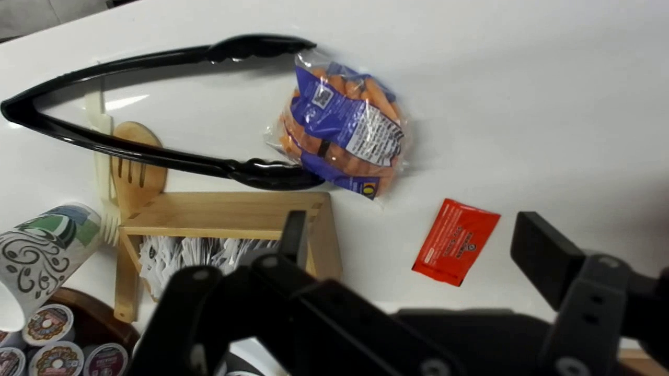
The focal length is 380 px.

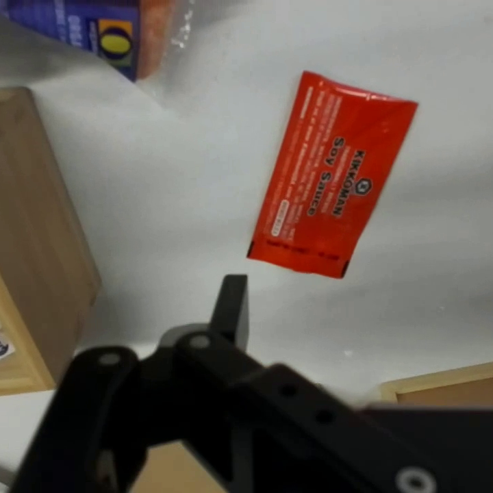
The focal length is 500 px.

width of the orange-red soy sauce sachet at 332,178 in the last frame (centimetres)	5
